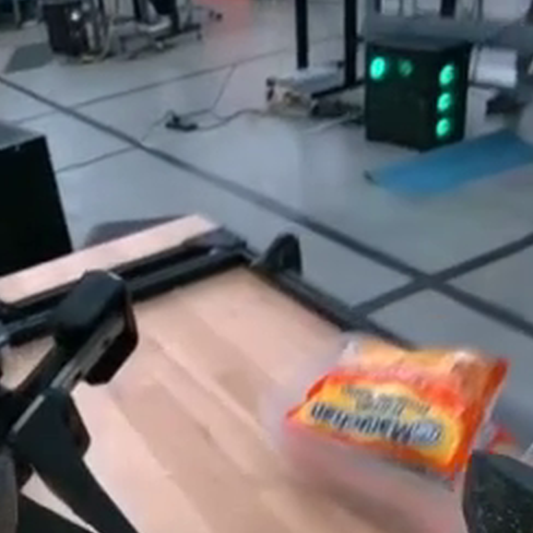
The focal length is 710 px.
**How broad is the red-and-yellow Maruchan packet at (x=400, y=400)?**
About 4.5 in.

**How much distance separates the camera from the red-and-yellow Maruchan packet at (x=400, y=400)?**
Maybe 19.3 in.

